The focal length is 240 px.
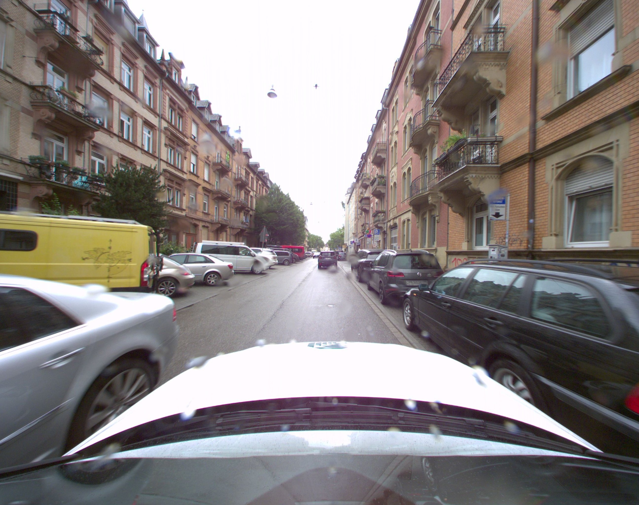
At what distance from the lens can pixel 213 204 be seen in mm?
29752

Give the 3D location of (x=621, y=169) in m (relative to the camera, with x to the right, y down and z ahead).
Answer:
(5.71, -1.54, 4.58)

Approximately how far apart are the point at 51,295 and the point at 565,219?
29.5ft

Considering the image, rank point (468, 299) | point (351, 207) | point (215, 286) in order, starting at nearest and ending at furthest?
point (468, 299) < point (215, 286) < point (351, 207)

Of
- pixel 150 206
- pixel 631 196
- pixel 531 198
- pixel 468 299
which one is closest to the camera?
pixel 468 299

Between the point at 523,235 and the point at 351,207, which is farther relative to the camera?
the point at 351,207

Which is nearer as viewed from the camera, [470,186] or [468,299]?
[468,299]

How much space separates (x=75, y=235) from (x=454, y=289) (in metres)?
6.73

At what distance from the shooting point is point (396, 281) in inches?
256

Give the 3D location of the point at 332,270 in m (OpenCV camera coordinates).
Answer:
(0.68, 1.57, 19.98)

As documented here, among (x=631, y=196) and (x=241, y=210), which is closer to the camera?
(x=631, y=196)

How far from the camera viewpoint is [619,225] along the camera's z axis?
4615 mm

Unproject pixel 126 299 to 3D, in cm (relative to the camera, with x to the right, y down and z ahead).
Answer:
(-176, 43, 212)

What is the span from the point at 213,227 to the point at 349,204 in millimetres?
43160

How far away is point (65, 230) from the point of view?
4.54 metres

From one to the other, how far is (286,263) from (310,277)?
13862 mm

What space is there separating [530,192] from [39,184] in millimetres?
19865

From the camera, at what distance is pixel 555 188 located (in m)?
6.00

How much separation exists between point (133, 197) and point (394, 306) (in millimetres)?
14369

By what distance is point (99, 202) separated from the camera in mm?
14909

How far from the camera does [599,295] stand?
198cm

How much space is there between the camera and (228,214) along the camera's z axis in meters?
34.4

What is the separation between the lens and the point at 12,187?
35.3ft
